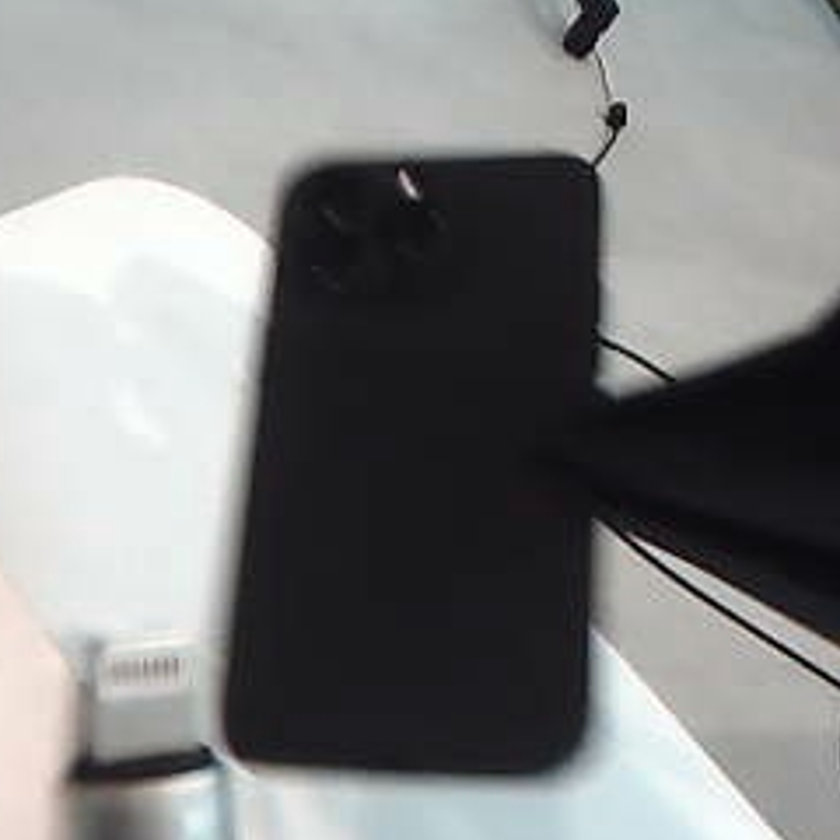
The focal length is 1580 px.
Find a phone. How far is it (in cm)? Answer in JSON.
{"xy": [418, 537], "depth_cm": 34.7}
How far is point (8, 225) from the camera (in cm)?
51.8
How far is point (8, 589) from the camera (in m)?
0.404
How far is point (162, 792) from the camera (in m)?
0.089
